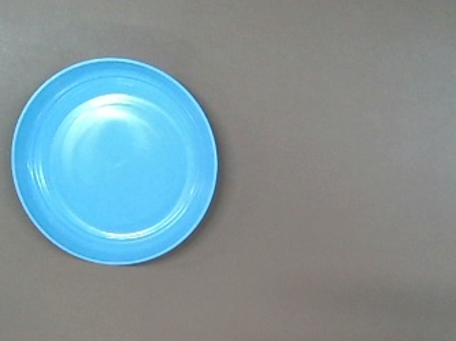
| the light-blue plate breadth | 7.8 inches |
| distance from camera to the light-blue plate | 20.8 inches |
